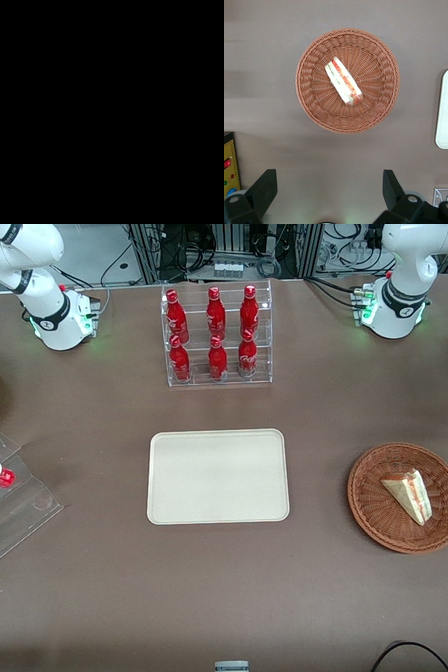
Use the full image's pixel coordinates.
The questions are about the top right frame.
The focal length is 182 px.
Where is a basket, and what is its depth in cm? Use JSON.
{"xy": [310, 100], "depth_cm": 54.6}
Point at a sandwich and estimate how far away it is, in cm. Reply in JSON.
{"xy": [343, 81], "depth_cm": 46.6}
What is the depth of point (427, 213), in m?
0.099
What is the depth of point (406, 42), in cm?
53.7
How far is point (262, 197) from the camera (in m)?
0.122
